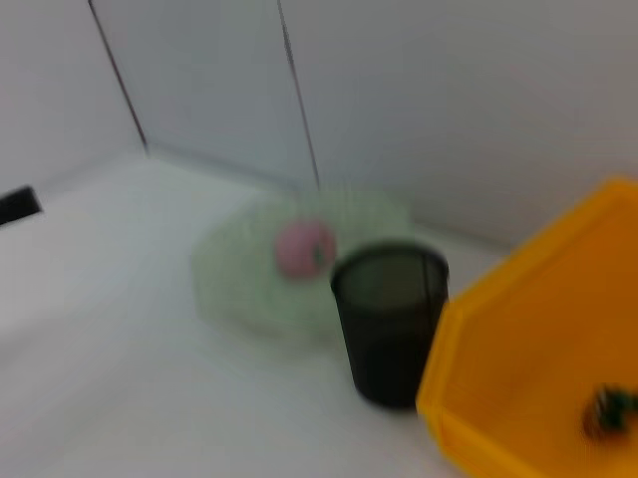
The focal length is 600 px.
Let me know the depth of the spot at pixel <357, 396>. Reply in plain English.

That's 0.450 meters.

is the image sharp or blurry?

blurry

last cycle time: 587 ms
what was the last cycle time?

587 ms

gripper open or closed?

can't tell, the jaws aren't clearly in view

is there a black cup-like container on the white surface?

yes

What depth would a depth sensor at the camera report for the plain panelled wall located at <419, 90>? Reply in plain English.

Depth: 0.586 meters.

